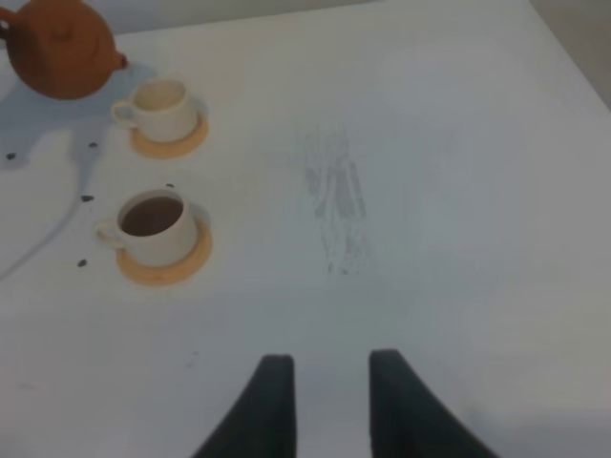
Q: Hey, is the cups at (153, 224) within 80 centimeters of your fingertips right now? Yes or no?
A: Yes
